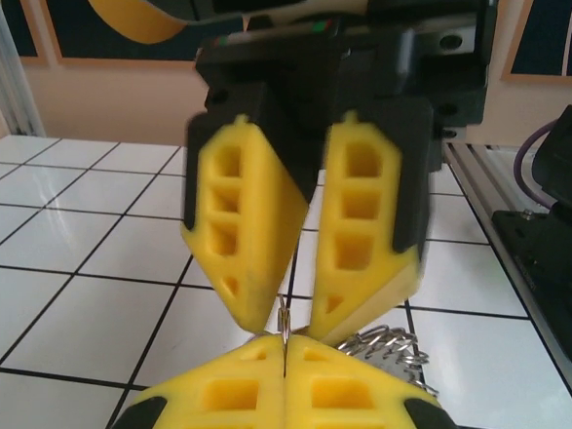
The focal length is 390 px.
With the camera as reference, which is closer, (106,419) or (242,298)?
(242,298)

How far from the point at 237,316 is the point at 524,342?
0.914 feet

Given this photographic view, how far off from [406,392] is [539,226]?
16.89 inches

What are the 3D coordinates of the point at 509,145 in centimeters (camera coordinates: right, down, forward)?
(35.6, -11.0, 61.6)

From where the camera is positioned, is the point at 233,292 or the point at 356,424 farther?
the point at 233,292

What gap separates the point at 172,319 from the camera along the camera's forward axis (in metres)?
0.310

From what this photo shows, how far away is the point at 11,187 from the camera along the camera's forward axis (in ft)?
1.579

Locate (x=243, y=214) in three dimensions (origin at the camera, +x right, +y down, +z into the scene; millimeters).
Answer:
(-13, 0, 115)

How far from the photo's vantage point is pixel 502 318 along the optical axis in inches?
12.49

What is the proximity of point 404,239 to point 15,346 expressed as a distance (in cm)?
31.6

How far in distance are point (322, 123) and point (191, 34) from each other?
20.73 inches

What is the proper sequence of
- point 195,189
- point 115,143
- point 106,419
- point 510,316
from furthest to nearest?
point 115,143 → point 510,316 → point 106,419 → point 195,189

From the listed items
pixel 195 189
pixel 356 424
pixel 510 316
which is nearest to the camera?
pixel 356 424

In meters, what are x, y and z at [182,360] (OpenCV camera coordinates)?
(-0.075, 0.106, 0.278)

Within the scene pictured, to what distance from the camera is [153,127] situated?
67.1 cm

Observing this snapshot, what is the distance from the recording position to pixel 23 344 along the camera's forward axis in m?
0.285

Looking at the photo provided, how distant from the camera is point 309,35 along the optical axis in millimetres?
116

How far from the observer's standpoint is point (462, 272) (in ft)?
1.193

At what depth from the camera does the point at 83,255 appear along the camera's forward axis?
0.373m

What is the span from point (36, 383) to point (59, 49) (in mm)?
565

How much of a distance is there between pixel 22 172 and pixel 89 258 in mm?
247

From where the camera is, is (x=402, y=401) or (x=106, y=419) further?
(x=106, y=419)

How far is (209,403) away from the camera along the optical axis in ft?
0.235
